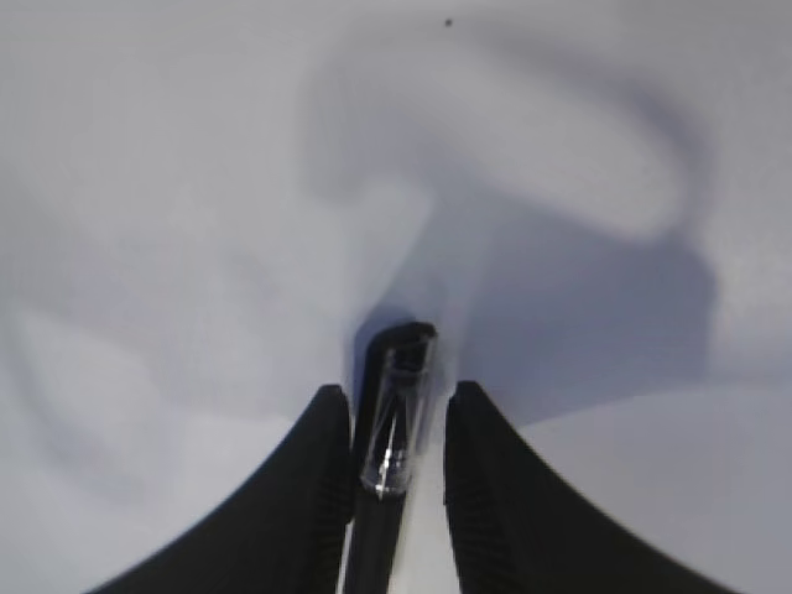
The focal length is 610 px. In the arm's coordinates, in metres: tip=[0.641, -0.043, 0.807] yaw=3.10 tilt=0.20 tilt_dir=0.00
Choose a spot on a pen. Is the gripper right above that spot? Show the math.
Pen: pixel (394, 396)
Spot straight below the gripper: (392, 400)
Gap right in the picture ≈ 0.001 m
Gap up in the picture ≈ 0.002 m
Picture right, in the arm's axes = (cos(yaw), sin(yaw)) = (cos(3.10), sin(3.10)) = (-0.999, 0.042)
Picture up, in the arm's axes = (-sin(yaw), cos(yaw)) = (-0.042, -0.999)
Move = gap right · picture right + gap up · picture up = 0.001 · (-0.999, 0.042) + 0.002 · (-0.042, -0.999) = (-0.001, -0.002) m
Target = tip + move = (0.641, -0.043) + (-0.001, -0.002) = (0.640, -0.045) m
Length of the move = √((-0.001)² + (-0.002)²) = 0.002 m
Lined up (within 0.02 m)? 0.002 < 0.02, so yes
